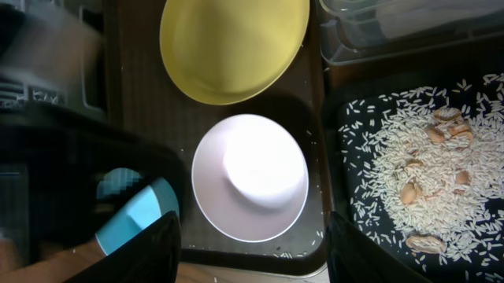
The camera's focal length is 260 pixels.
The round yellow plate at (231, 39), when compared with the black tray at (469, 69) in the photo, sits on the left.
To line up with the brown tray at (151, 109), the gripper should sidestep left.
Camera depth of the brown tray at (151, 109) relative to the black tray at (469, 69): farther.
